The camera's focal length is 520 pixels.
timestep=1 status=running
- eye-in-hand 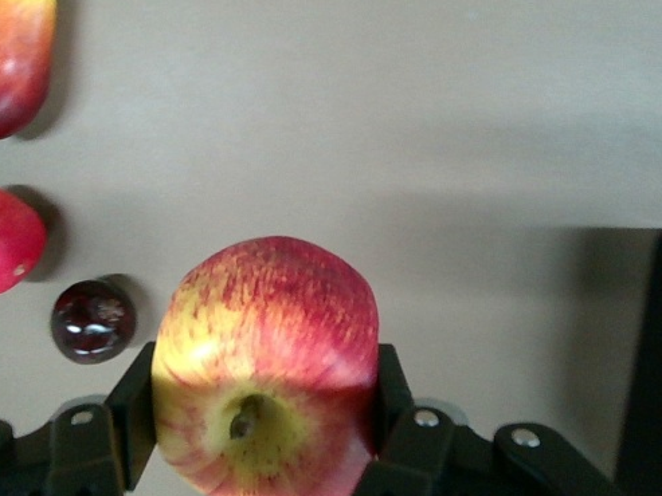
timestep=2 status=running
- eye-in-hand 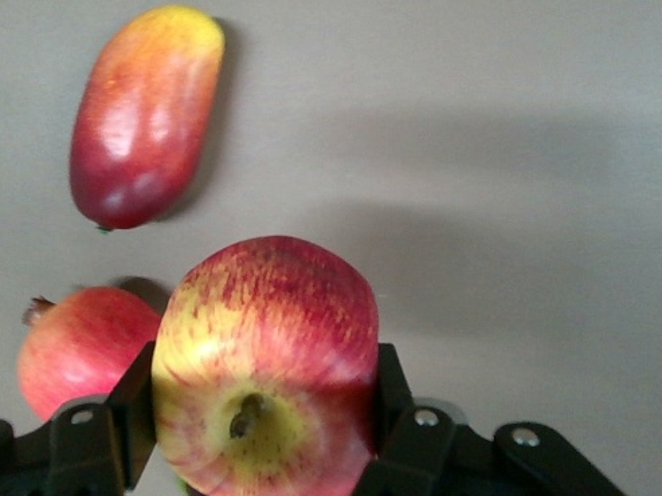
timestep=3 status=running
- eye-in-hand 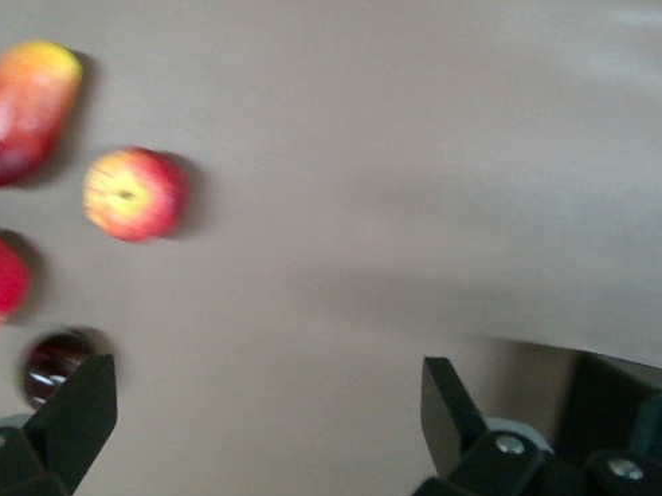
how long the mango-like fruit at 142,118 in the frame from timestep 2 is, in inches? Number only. 4.6
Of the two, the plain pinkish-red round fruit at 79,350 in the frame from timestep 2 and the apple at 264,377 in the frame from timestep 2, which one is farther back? plain pinkish-red round fruit
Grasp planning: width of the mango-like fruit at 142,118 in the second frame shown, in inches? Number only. 2.4
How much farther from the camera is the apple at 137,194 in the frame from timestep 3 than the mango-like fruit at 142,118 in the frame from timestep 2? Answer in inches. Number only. 4.5
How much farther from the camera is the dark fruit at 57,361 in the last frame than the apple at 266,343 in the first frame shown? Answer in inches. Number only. 10.3
